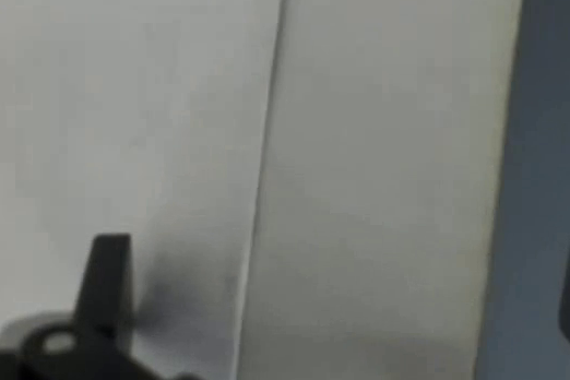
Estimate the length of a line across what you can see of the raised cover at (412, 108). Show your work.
Physical size ~ 4.0 cm
Edge pixels: (273, 91), (504, 120)
Size in pixels = sqrt((504 - 273)**2 + (120 - 91)**2) = 233 px
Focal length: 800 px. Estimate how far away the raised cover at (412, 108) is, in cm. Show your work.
Depth = focal length * physical size / size in pixels = 800 * 4.0 / 233 = 13.7 cm
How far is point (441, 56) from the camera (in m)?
0.136
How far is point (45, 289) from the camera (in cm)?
18.0
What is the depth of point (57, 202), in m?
0.180
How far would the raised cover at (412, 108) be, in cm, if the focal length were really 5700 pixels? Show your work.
Depth = focal length * physical size / size in pixels = 5700 * 4.0 / 233 = 97.9 cm
